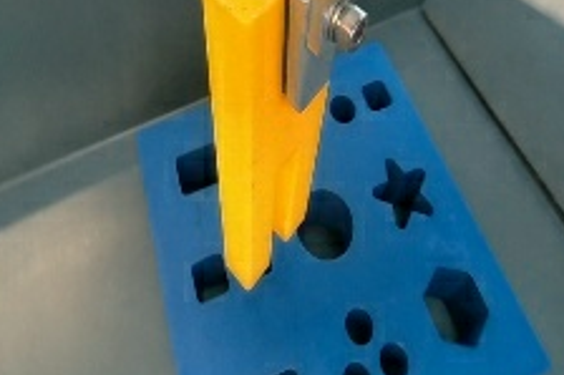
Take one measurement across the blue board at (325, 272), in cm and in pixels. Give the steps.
Real size ~ 22.7 cm
Edges: (168, 326), (474, 222)
Apparent size = sqrt((474 - 168)**2 + (326 - 222)**2) = 323 px
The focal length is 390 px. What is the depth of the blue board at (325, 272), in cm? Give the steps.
Depth = focal length * real size / apparent size = 390 * 22.7 / 323 = 27.4 cm
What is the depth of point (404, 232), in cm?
28.8
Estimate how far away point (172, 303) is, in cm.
26.8
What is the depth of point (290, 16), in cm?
12.4
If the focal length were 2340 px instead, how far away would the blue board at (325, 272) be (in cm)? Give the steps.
Depth = focal length * real size / apparent size = 2340 * 22.7 / 323 = 164.5 cm
